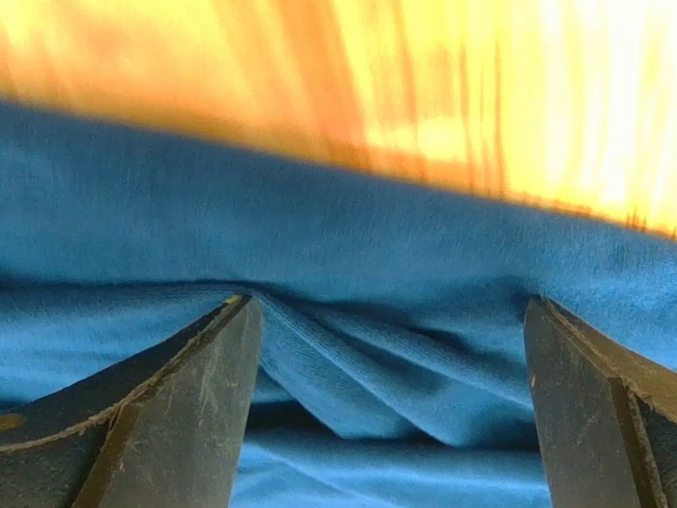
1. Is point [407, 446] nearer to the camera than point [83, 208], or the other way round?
Point [83, 208].
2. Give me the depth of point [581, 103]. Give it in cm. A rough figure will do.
Around 11 cm.
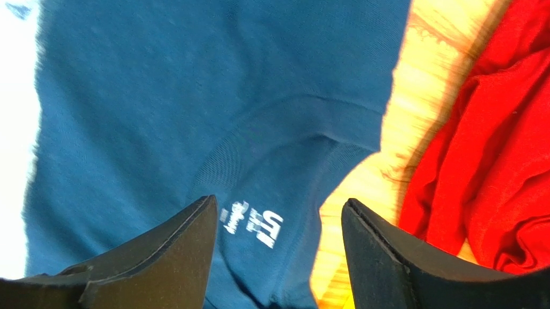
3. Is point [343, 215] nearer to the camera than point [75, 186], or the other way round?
Point [343, 215].
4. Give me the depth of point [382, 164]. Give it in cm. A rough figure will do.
Around 22 cm.
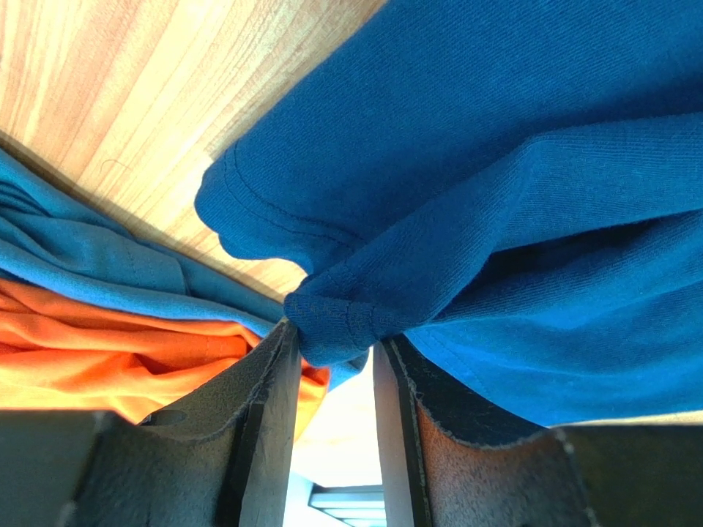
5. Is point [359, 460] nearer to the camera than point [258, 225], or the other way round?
Point [258, 225].
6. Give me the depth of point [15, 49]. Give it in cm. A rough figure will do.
Around 14 cm.
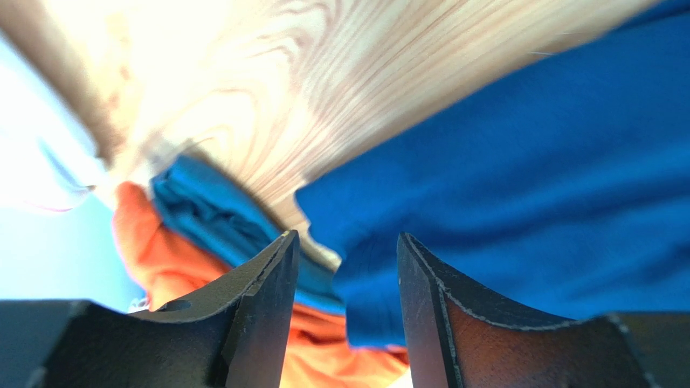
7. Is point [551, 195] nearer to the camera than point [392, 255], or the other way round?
Point [551, 195].
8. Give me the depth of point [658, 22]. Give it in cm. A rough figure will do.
Around 11 cm.
